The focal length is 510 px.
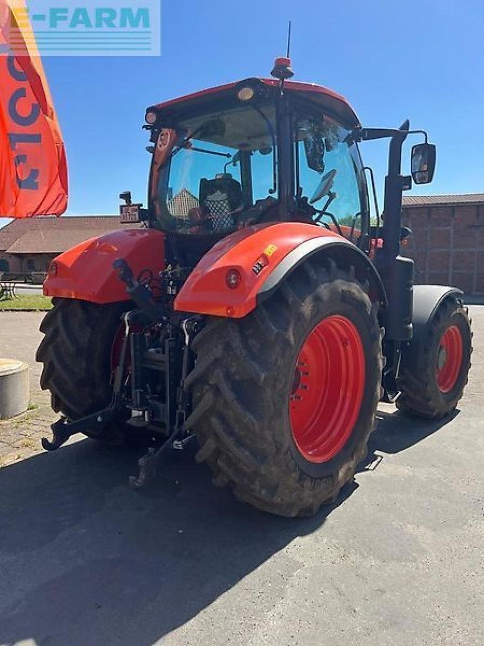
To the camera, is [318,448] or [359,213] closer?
[318,448]

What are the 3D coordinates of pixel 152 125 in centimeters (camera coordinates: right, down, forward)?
(-65, -143, 368)

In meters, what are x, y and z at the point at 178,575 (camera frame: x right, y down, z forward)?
(-0.30, 1.17, 2.34)

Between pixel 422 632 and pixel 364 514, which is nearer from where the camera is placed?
pixel 422 632

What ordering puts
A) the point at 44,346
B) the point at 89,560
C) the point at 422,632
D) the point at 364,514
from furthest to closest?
the point at 44,346 > the point at 364,514 > the point at 89,560 > the point at 422,632

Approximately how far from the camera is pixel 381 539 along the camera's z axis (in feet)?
8.75

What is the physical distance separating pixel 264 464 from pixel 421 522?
106 cm

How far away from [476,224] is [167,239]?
76.6ft

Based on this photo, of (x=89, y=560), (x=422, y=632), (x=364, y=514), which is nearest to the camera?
(x=422, y=632)

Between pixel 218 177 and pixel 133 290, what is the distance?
3.69 feet

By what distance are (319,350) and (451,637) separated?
1.74 m

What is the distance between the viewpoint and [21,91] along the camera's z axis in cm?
348

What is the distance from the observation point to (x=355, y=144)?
4.00m

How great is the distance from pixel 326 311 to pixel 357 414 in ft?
2.76

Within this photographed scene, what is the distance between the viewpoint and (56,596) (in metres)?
2.19

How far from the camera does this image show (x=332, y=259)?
303 centimetres

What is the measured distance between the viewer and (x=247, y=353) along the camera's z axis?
247 cm

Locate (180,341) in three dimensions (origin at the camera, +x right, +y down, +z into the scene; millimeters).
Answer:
(-360, 107, 2945)

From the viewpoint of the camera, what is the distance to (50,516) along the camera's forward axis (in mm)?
2875

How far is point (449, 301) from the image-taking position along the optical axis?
15.8ft

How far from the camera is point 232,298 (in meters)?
2.40

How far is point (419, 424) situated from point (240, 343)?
2806 millimetres

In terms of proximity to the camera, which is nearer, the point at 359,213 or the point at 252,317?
the point at 252,317
